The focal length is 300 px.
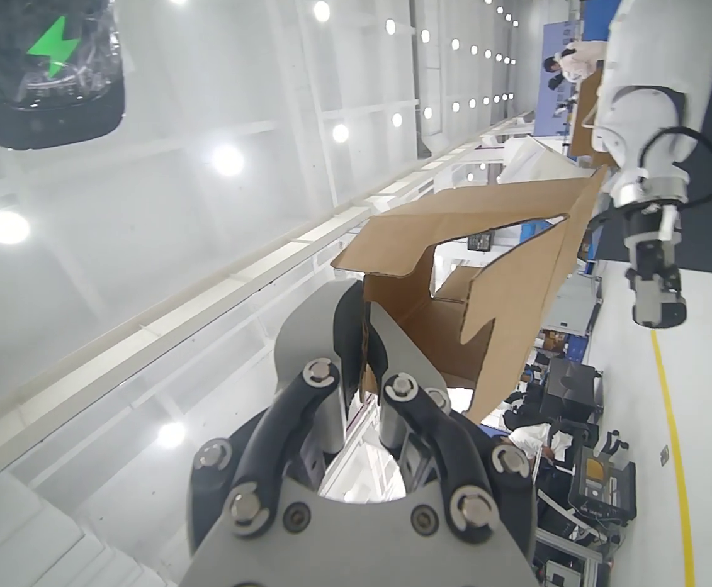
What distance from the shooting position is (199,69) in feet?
13.847

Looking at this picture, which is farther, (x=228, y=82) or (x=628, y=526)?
(x=228, y=82)

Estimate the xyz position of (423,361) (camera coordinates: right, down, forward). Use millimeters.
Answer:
(23, 23, 100)

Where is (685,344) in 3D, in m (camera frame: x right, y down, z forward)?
(2.300, 0.347, 1.888)

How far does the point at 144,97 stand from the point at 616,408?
266.91 inches

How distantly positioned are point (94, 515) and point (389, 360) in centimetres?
623.7

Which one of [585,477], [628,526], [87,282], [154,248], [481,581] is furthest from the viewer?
[154,248]

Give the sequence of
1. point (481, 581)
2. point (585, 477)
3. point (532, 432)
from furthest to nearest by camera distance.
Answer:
point (532, 432) → point (585, 477) → point (481, 581)

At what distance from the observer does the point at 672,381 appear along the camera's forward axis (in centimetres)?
195.9

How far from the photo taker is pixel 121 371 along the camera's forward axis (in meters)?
3.762

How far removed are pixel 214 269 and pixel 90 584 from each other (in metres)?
4.931

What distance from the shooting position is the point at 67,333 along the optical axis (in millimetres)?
3840

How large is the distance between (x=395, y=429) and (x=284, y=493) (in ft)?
0.115

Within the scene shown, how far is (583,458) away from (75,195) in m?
6.197

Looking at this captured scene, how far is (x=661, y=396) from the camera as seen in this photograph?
2043 millimetres

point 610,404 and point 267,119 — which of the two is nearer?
point 610,404

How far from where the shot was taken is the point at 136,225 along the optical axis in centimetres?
422.2

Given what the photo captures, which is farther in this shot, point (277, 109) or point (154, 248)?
point (277, 109)

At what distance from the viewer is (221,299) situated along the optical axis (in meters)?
4.745

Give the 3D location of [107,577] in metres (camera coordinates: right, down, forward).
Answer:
(-3.534, 4.004, 3.677)

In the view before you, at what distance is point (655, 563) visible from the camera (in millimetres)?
1422

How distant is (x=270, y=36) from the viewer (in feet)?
15.547

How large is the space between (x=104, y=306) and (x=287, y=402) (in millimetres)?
5377
